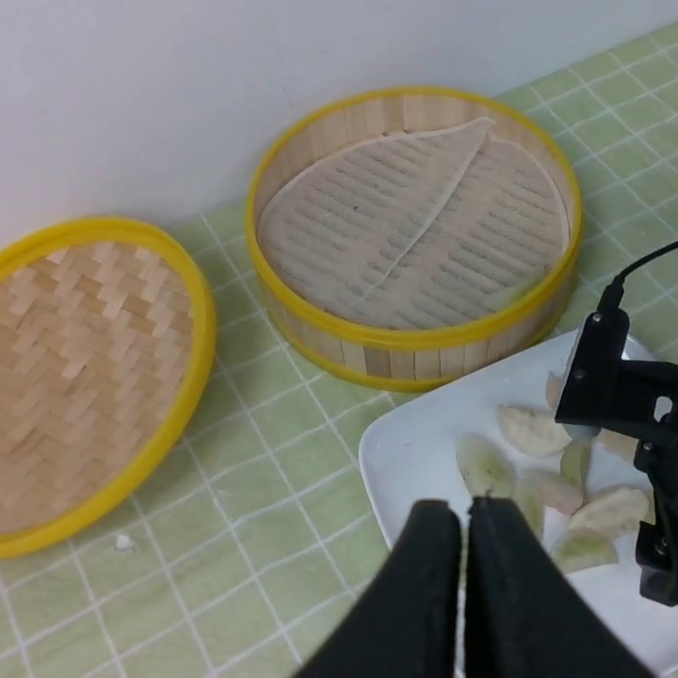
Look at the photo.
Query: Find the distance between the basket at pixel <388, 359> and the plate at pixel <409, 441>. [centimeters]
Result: 6.0 centimeters
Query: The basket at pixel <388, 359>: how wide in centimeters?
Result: 25.5 centimeters
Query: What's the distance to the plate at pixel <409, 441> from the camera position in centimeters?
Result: 59.9 centimeters
